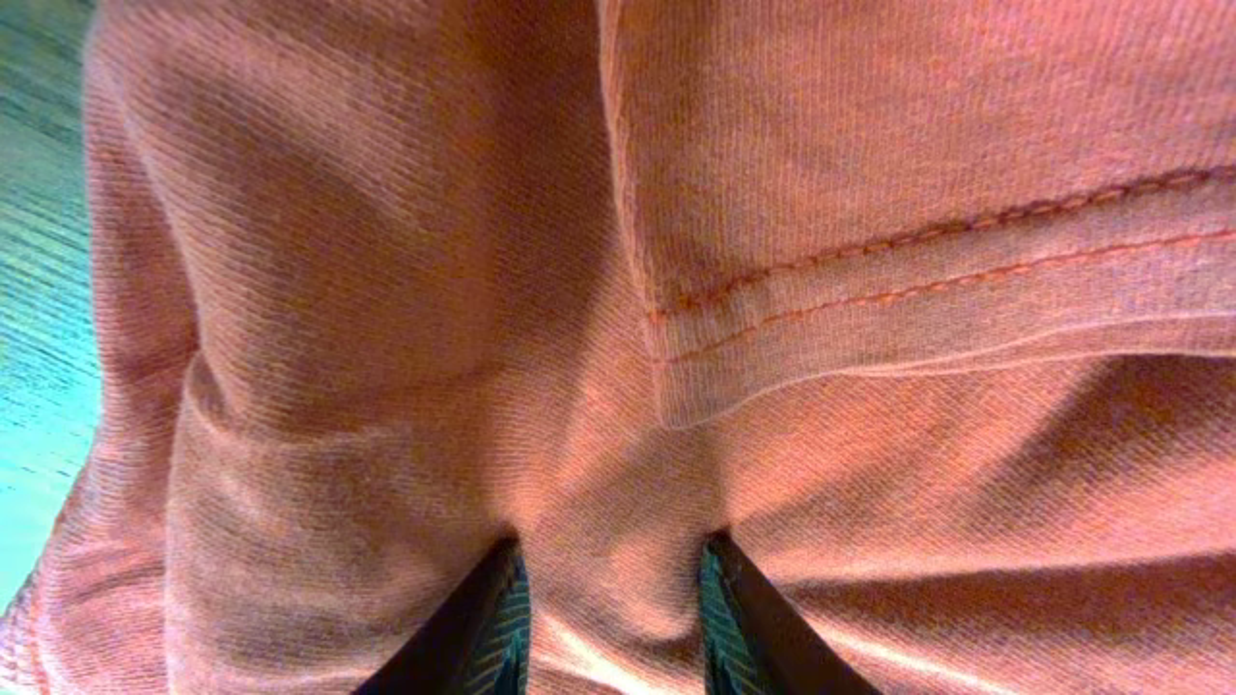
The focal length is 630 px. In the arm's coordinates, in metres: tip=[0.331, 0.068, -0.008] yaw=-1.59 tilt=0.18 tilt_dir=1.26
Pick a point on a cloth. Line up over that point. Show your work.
Cloth: at (607, 278)
Spot straight below the gripper: (617, 556)
Offset right in the image ~ -0.003 m
Offset up in the image ~ 0.044 m
Image right, in the arm's axes = (cos(yaw), sin(yaw)) = (cos(-1.59), sin(-1.59)) = (-0.019, -1.000)
Image up, in the arm's axes = (-sin(yaw), cos(yaw)) = (1.000, -0.019)
Move = offset right * image right + offset up * image up = -0.003 * (-0.019, -1.000) + 0.044 * (1.000, -0.019) = (0.044, 0.002) m
New position = tip + move = (0.331, 0.068) + (0.044, 0.002) = (0.375, 0.070) m
Length of the move = sqrt(0.044**2 + 0.002**2) = 0.044 m
Lined up before moving (within 0.02 m)? 0.044 >= 0.02, so no
